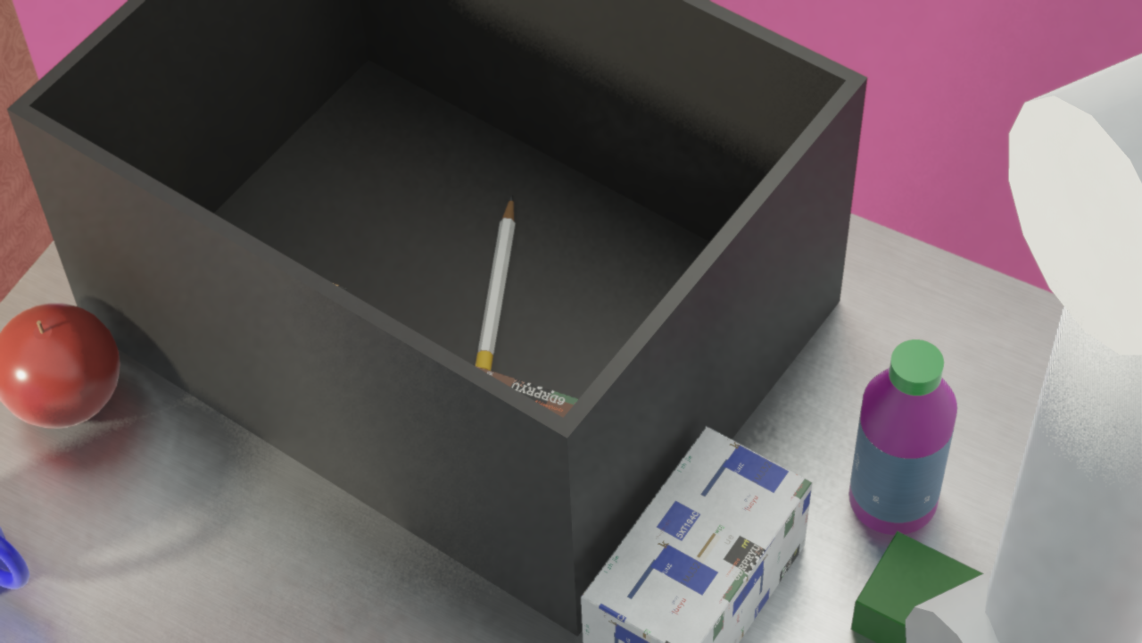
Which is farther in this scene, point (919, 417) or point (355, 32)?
point (355, 32)

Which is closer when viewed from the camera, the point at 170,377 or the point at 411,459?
the point at 411,459

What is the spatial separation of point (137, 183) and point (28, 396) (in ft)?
0.635

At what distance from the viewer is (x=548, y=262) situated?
1.473 meters

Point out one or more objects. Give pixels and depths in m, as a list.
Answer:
- pencil (496, 288): 1.449 m

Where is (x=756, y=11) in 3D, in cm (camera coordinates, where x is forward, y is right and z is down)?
(243.8, 20.5, -34.4)

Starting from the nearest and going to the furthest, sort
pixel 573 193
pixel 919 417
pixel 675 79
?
1. pixel 919 417
2. pixel 675 79
3. pixel 573 193

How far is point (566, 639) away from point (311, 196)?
38.3 cm

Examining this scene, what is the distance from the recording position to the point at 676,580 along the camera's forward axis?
4.095ft

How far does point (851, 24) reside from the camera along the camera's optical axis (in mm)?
2423

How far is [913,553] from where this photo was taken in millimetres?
1299

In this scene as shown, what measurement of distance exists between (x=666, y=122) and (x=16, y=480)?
471 millimetres

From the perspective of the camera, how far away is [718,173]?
1.417 m

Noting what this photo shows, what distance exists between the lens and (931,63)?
7.828 ft

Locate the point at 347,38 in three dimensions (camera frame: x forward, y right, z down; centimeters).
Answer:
(154.5, -15.7, -19.9)

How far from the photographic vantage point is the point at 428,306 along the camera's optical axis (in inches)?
57.26

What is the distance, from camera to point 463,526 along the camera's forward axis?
4.267 ft

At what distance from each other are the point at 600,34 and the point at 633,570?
35.0cm
